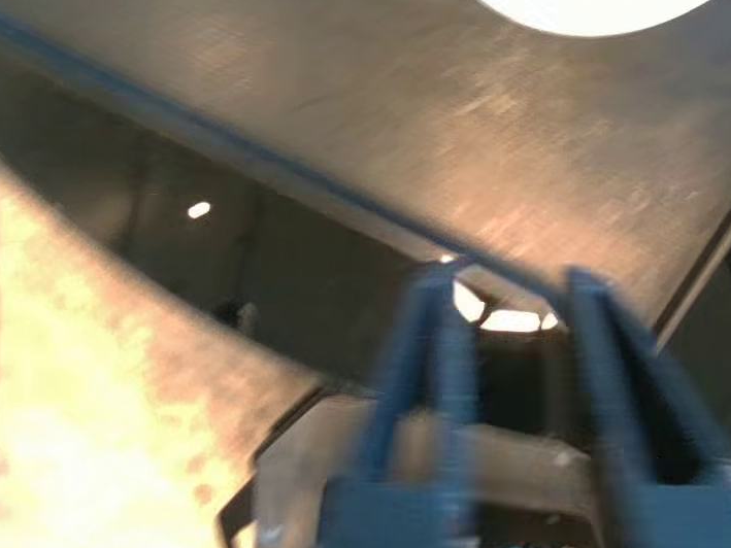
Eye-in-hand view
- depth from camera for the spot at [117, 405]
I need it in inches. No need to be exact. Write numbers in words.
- Forty-five inches.
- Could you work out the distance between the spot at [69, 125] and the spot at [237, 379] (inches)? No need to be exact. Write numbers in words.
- Twenty-seven inches.
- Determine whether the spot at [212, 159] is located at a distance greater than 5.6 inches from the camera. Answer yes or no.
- Yes.
